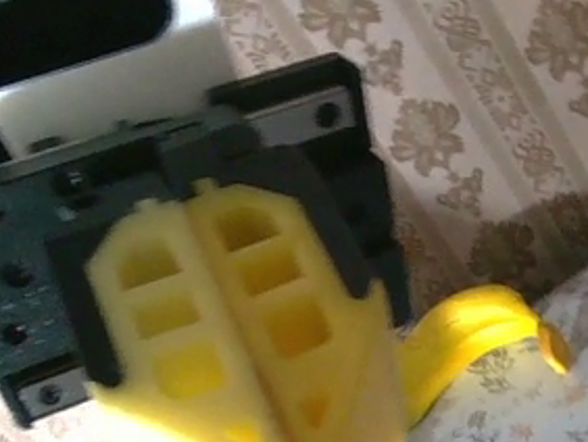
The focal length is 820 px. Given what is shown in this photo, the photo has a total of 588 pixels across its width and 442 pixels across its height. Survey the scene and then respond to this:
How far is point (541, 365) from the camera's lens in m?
0.619

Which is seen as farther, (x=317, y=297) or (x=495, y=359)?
(x=495, y=359)

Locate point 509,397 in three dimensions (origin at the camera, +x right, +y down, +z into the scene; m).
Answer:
(0.168, 0.137, 0.614)

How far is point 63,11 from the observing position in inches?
5.80

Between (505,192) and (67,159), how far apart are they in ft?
2.061

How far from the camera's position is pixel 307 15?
2.239 ft

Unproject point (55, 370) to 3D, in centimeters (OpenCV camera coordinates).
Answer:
(-5.5, 3.4, 18.8)

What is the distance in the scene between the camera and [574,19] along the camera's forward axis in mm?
704

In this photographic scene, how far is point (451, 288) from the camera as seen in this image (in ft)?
2.518

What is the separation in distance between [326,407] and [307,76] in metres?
0.089

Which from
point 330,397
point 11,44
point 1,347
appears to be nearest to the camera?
point 330,397

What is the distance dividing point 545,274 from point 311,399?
692mm

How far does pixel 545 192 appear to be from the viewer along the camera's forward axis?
74.7 centimetres

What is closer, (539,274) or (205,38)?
(205,38)

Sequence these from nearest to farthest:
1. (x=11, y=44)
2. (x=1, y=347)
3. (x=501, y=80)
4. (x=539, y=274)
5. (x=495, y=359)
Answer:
(x=11, y=44) < (x=1, y=347) < (x=495, y=359) < (x=501, y=80) < (x=539, y=274)

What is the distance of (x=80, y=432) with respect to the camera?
0.761 meters

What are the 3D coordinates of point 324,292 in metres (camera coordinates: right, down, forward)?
(0.005, 0.012, 0.135)

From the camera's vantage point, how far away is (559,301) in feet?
2.212

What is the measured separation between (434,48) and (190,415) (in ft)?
2.030

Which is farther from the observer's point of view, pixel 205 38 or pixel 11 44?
pixel 205 38

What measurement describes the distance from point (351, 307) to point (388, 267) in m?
0.065

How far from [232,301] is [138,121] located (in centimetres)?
6.4

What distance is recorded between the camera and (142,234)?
145 millimetres
